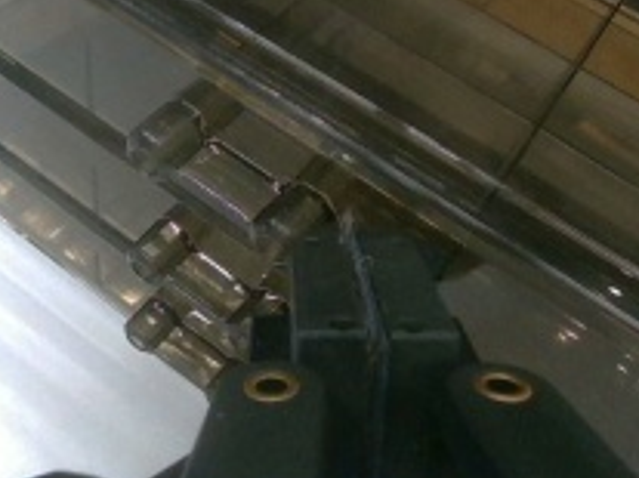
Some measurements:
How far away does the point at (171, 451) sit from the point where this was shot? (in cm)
16cm
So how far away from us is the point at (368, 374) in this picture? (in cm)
8cm
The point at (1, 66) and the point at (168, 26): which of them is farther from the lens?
the point at (1, 66)
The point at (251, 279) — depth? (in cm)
12cm
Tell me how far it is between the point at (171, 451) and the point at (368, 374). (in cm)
10cm
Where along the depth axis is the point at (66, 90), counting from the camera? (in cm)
13cm
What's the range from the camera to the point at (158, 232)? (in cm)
12cm
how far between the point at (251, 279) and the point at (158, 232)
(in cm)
2cm
